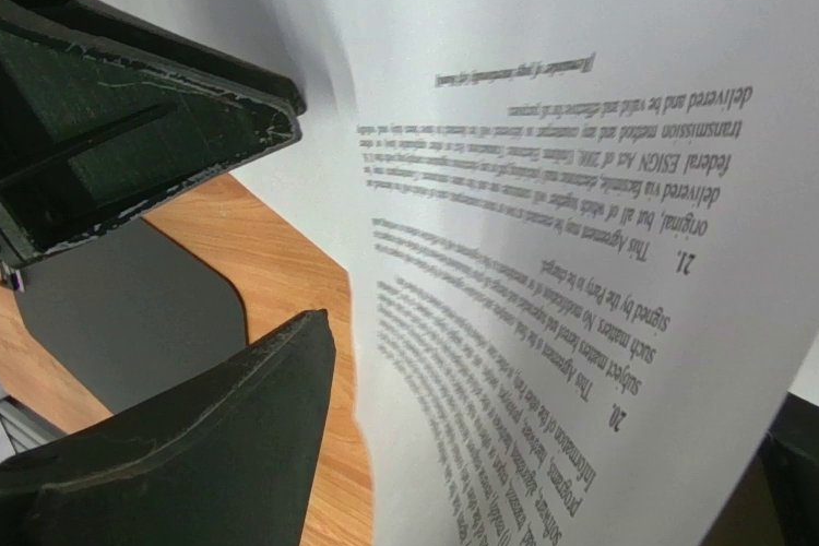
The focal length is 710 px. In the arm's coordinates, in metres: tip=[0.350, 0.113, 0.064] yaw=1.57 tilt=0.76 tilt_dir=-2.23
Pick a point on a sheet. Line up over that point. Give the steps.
Sheet: pixel (627, 34)
Spot straight below the gripper: (594, 240)
Offset right in the picture ~ 0.006 m
Offset up in the picture ~ 0.054 m
Picture right, in the arm's axes = (cos(yaw), sin(yaw)) = (cos(1.57), sin(1.57)) = (0.001, 1.000)
Picture up, in the arm's axes = (-sin(yaw), cos(yaw)) = (-1.000, 0.001)
Move = offset right * picture right + offset up * picture up = 0.006 * (0.001, 1.000) + 0.054 * (-1.000, 0.001) = (-0.054, 0.006) m
Target = tip + move = (0.350, 0.113) + (-0.054, 0.006) = (0.296, 0.119) m
Length of the move = sqrt((-0.054)**2 + 0.006**2) = 0.054 m
Lined up before moving (within 0.02 m)? 0.054 >= 0.02, so no
